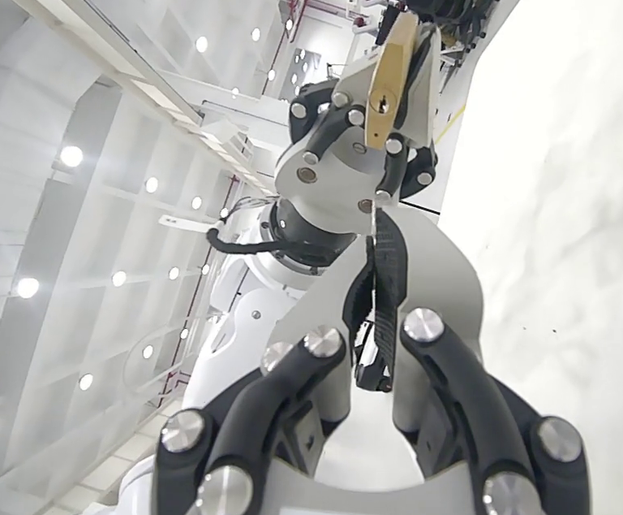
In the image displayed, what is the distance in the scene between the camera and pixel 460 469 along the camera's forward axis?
0.064 meters

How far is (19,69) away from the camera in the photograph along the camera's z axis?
3060mm

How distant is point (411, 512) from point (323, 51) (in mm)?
6737

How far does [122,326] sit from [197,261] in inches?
64.63

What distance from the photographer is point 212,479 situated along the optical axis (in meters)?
0.064

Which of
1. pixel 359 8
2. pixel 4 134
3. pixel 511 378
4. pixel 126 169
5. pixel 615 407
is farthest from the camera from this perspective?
pixel 359 8

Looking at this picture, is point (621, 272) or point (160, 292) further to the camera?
point (160, 292)

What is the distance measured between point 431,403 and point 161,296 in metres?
6.466

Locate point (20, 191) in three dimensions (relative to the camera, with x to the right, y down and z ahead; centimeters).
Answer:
(-249.1, -57.2, 346.4)

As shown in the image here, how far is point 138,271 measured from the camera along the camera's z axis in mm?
5508

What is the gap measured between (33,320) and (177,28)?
3473 millimetres

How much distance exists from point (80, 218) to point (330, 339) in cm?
489.0

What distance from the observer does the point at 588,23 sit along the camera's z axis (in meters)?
0.262

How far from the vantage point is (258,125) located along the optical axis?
17.527 feet

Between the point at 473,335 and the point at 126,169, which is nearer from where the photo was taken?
the point at 473,335

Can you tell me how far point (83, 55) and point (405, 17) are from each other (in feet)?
14.060

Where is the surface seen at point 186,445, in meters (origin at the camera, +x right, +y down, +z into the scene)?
(-0.021, 0.033, 0.072)

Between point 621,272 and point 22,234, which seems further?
point 22,234

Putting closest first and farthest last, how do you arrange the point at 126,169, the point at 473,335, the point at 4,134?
1. the point at 473,335
2. the point at 4,134
3. the point at 126,169

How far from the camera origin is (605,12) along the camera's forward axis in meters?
0.241

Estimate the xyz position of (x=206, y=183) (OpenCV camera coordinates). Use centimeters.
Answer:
(-164.3, -121.4, 641.4)

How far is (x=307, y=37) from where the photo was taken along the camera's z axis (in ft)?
19.412

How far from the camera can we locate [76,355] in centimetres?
485.0
